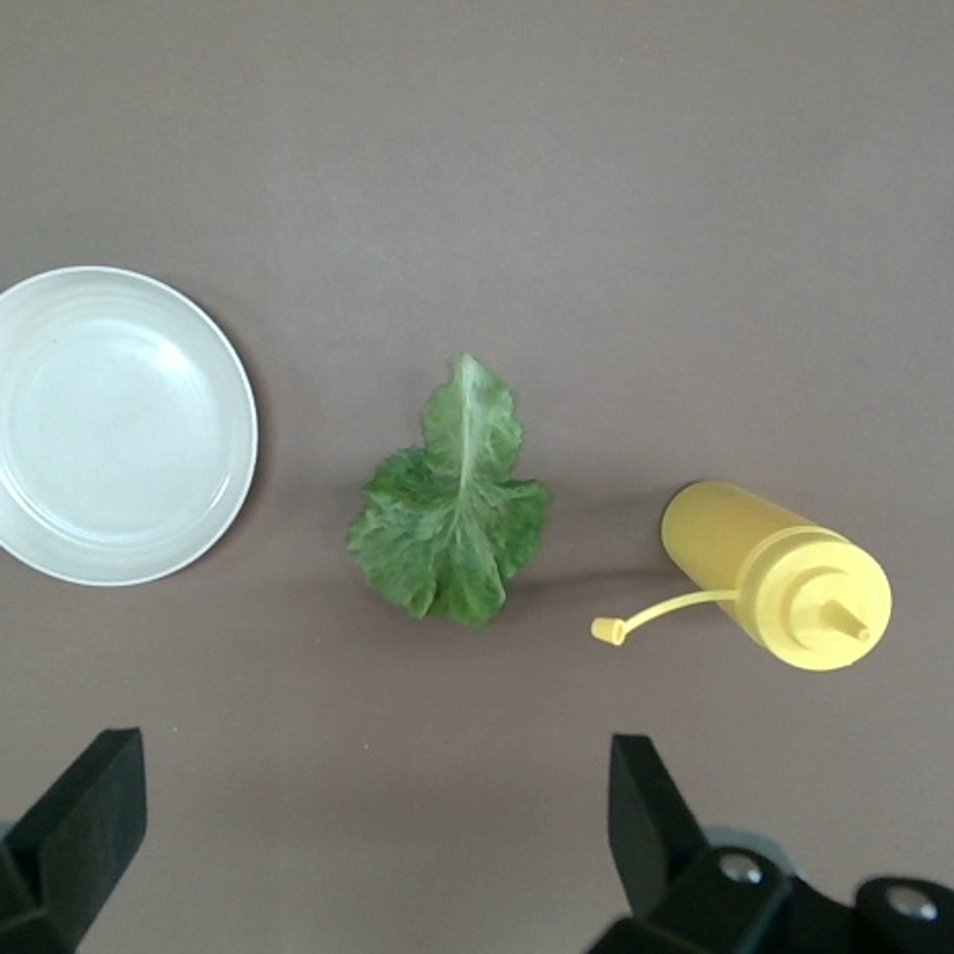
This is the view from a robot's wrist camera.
> With pixel columns counted from the left edge, is the yellow squeeze bottle located at (803, 590)'s column minus the centre column positive or negative?
positive
> To centre the yellow squeeze bottle located at (803, 590) by trimming the frame, which side should I trim, left or right?
left
> With focus locked on the yellow squeeze bottle located at (803, 590), does the green lettuce leaf sit in front of the focus or behind the focus?
behind the focus
